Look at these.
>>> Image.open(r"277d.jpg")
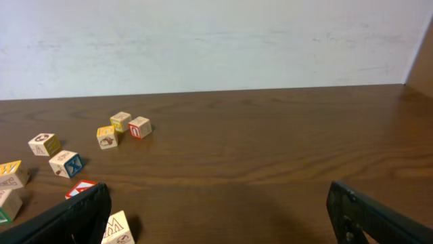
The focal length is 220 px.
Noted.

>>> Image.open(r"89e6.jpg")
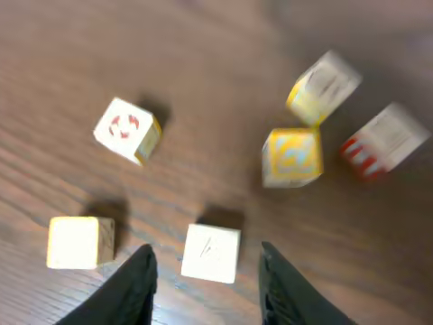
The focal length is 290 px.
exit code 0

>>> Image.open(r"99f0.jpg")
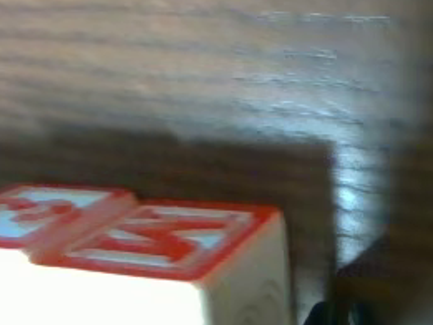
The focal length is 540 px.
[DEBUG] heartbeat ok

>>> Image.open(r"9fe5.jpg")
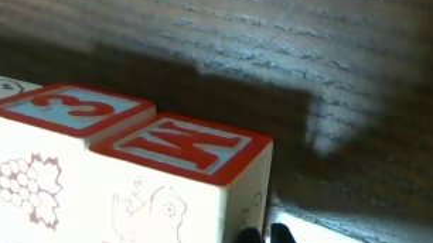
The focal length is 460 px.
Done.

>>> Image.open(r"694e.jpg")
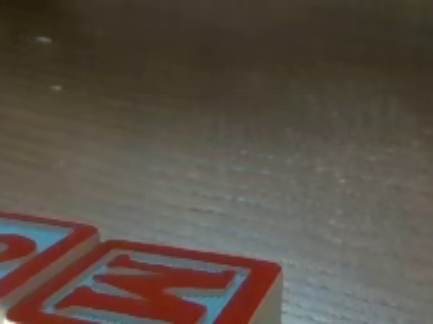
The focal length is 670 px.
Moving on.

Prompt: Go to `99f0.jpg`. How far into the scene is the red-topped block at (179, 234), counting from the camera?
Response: 8.9 cm

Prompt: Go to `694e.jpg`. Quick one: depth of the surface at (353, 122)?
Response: 21.5 cm

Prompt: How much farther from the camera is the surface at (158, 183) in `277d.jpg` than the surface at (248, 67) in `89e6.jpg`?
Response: 9.7 cm

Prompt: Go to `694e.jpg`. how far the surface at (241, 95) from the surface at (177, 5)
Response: 3.8 cm

